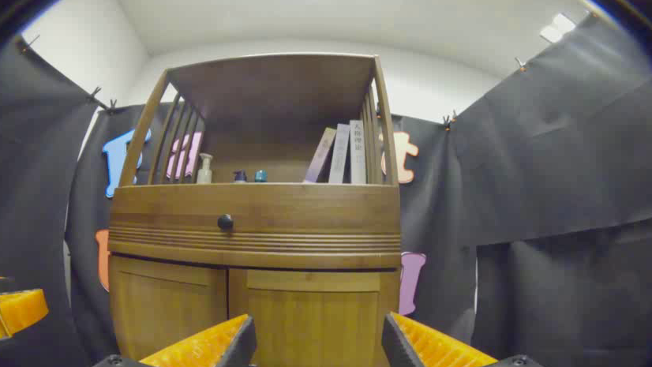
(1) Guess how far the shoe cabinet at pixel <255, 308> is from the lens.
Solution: About 32.2 cm from the camera.
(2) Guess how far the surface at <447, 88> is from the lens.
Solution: About 167.5 cm from the camera.
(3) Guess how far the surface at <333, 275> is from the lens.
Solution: About 34.4 cm from the camera.
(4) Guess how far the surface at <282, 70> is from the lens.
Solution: About 63.7 cm from the camera.
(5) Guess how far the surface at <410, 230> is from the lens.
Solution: About 98.7 cm from the camera.
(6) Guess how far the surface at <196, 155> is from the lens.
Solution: About 70.7 cm from the camera.
